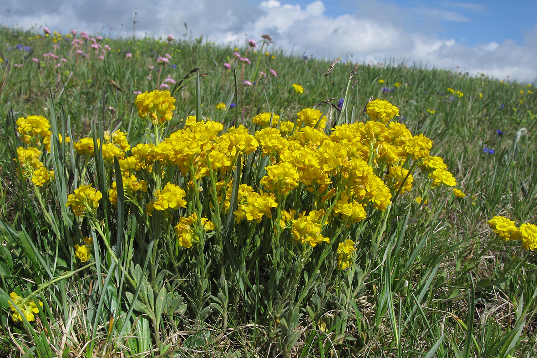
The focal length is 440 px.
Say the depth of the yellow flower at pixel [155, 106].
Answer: 26.8 cm
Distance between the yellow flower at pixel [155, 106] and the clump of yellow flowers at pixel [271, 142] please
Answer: 7.4 cm
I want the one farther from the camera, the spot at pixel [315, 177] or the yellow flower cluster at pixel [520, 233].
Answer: the yellow flower cluster at pixel [520, 233]
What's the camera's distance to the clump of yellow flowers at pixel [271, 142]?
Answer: 26.6 cm
